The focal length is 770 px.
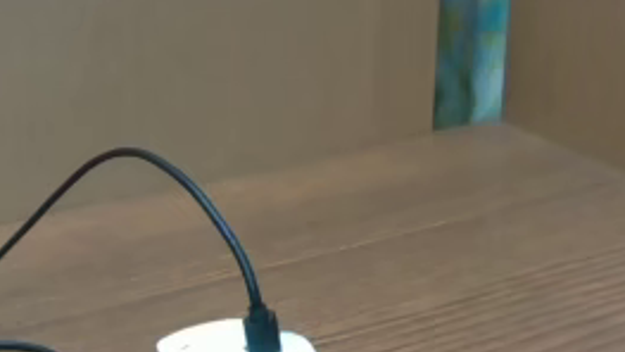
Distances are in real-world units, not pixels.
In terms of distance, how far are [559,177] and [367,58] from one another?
18.7cm

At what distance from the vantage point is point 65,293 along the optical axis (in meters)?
0.49

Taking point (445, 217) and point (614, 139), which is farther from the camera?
point (614, 139)

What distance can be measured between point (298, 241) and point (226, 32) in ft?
0.62

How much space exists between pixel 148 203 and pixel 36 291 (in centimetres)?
14.7

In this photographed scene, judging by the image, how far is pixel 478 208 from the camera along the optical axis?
59.4 cm

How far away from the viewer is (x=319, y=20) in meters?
0.66

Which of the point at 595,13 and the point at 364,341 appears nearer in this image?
the point at 364,341

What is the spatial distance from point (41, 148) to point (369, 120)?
0.29m

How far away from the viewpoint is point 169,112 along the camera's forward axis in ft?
2.07

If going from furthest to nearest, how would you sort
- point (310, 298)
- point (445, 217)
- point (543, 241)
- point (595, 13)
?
point (595, 13), point (445, 217), point (543, 241), point (310, 298)

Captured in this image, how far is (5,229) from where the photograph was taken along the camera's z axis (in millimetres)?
586

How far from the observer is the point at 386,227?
22.55 inches

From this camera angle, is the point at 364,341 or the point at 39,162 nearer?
the point at 364,341

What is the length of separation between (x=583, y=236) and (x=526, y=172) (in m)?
0.11

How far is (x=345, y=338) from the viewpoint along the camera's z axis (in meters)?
0.44

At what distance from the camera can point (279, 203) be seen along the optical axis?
2.017ft

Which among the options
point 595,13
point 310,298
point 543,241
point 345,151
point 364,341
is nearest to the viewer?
point 364,341

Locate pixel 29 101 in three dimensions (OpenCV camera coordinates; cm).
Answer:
(-21.9, -5.8, 57.7)

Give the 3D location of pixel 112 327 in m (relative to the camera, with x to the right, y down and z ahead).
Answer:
(-0.122, 0.092, 0.455)

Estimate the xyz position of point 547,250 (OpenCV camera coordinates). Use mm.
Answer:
(152, 50, 532)

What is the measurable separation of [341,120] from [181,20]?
17.4 centimetres

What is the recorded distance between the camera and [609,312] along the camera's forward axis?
0.46 meters
